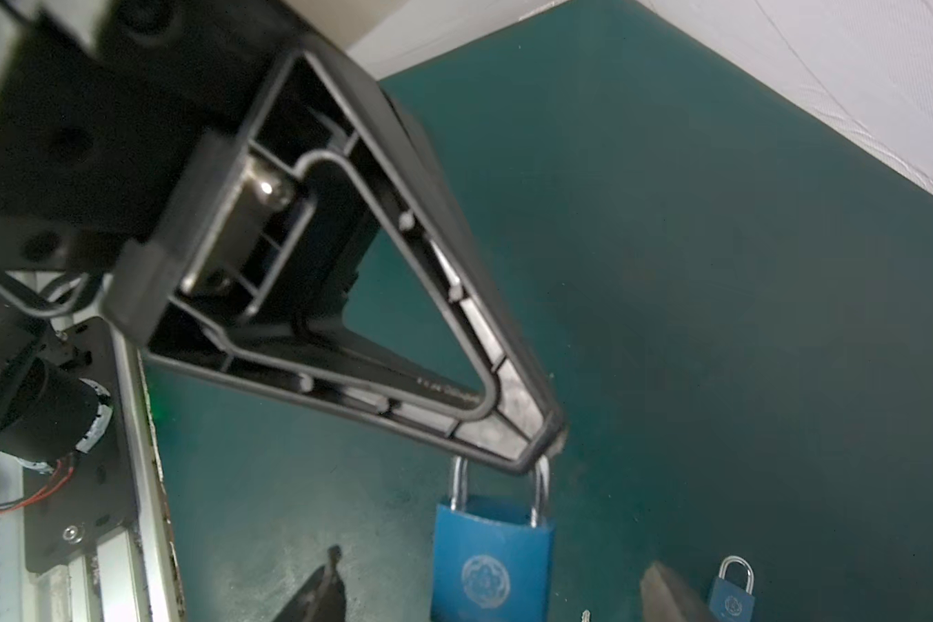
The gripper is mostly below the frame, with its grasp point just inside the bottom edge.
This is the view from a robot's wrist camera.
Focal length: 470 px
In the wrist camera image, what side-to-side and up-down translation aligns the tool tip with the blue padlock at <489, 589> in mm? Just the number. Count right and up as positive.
[+0, +4]
